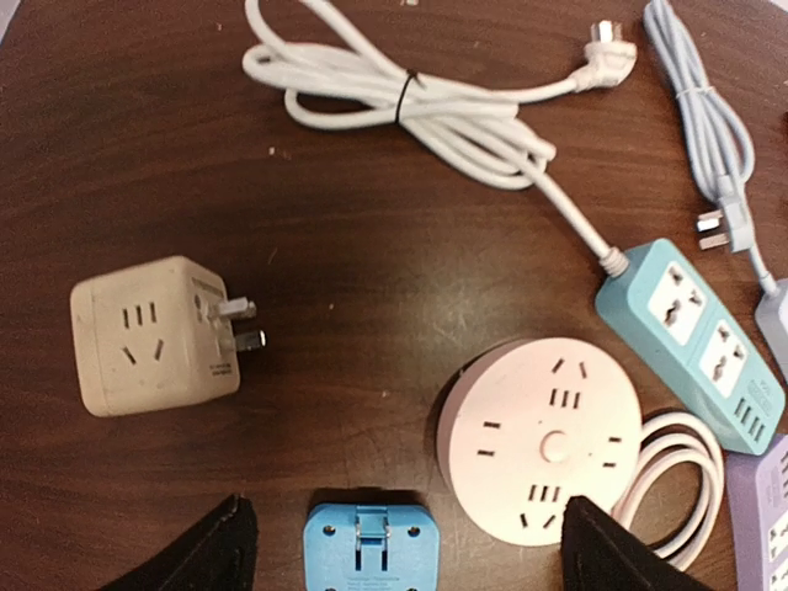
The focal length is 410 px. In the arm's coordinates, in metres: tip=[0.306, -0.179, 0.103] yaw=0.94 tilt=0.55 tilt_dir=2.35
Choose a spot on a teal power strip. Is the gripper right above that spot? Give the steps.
Teal power strip: at (692, 339)
Spot straight below the gripper: (388, 441)
Gap right in the picture ≈ 0.160 m
Gap up in the picture ≈ 0.047 m
Picture right, in the arm's axes = (cos(yaw), sin(yaw)) = (cos(0.94), sin(0.94)) = (0.590, 0.808)
Picture up, in the arm's axes = (-sin(yaw), cos(yaw)) = (-0.808, 0.590)
Move = gap right × picture right + gap up × picture up = 0.160 × (0.590, 0.808) + 0.047 × (-0.808, 0.590) = (0.056, 0.157) m
Goal = tip + move = (0.306, -0.179) + (0.056, 0.157) = (0.362, -0.022) m
Distance to move = √(0.056² + 0.157²) = 0.167 m
Lined up (within 0.02 m)? 0.167 ≥ 0.02, so no
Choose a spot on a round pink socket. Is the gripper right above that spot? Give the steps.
Round pink socket: at (542, 440)
Spot straight below the gripper: (388, 441)
Gap right in the picture ≈ 0.068 m
Gap up in the picture ≈ 0.004 m
Picture right, in the arm's axes = (cos(yaw), sin(yaw)) = (cos(0.94), sin(0.94)) = (0.590, 0.808)
Picture up, in the arm's axes = (-sin(yaw), cos(yaw)) = (-0.808, 0.590)
Move = gap right × picture right + gap up × picture up = 0.068 × (0.590, 0.808) + 0.004 × (-0.808, 0.590) = (0.037, 0.057) m
Goal = tip + move = (0.306, -0.179) + (0.037, 0.057) = (0.343, -0.122) m
Distance to move = √(0.037² + 0.057²) = 0.068 m
Lined up (within 0.02 m)? 0.068 ≥ 0.02, so no
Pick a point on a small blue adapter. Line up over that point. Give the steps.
Small blue adapter: at (369, 548)
Spot straight below the gripper: (388, 441)
Gap right in the picture ≈ -0.009 m
Gap up in the picture ≈ -0.050 m
Picture right, in the arm's axes = (cos(yaw), sin(yaw)) = (cos(0.94), sin(0.94)) = (0.590, 0.808)
Picture up, in the arm's axes = (-sin(yaw), cos(yaw)) = (-0.808, 0.590)
Move = gap right × picture right + gap up × picture up = -0.009 × (0.590, 0.808) + (-0.050) × (-0.808, 0.590) = (0.035, -0.037) m
Goal = tip + move = (0.306, -0.179) + (0.035, -0.037) = (0.341, -0.216) m
Distance to move = √(0.035² + (-0.037)²) = 0.051 m
Lined up before moving (within 0.02 m)? 0.051 ≥ 0.02, so no
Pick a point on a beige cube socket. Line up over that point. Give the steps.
Beige cube socket: at (148, 335)
Spot straight below the gripper: (388, 441)
Gap right in the picture ≈ -0.093 m
Gap up in the picture ≈ 0.047 m
Picture right, in the arm's axes = (cos(yaw), sin(yaw)) = (cos(0.94), sin(0.94)) = (0.590, 0.808)
Picture up, in the arm's axes = (-sin(yaw), cos(yaw)) = (-0.808, 0.590)
Move = gap right × picture right + gap up × picture up = -0.093 × (0.590, 0.808) + 0.047 × (-0.808, 0.590) = (-0.093, -0.047) m
Goal = tip + move = (0.306, -0.179) + (-0.093, -0.047) = (0.213, -0.226) m
Distance to move = √((-0.093)² + (-0.047)²) = 0.104 m
Lined up before moving (within 0.02 m)? 0.104 ≥ 0.02, so no
